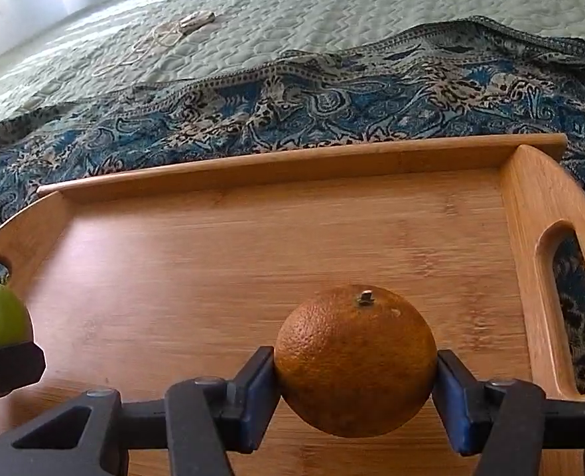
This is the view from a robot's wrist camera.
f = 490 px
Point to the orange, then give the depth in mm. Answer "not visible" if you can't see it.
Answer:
<356, 370>, 117 millimetres
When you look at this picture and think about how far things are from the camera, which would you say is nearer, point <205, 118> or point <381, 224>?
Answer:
Point <381, 224>
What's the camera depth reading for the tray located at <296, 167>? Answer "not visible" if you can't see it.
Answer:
291 millimetres
